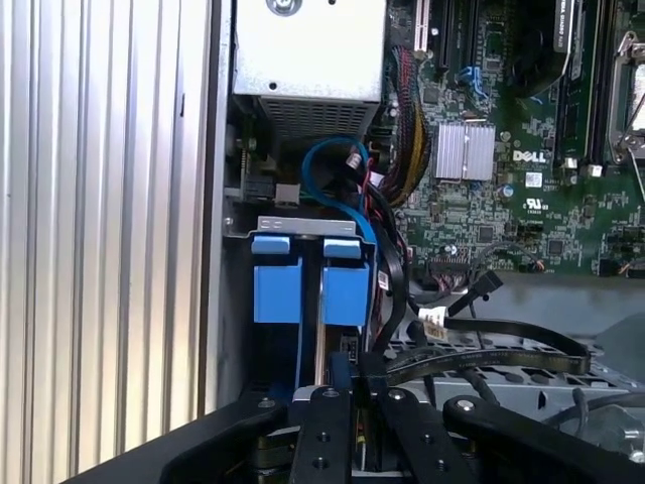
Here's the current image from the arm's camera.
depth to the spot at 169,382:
339 millimeters
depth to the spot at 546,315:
334 millimeters
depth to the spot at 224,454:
95 millimeters
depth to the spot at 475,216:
315 millimeters
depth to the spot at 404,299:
215 millimeters
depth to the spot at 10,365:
336 millimeters
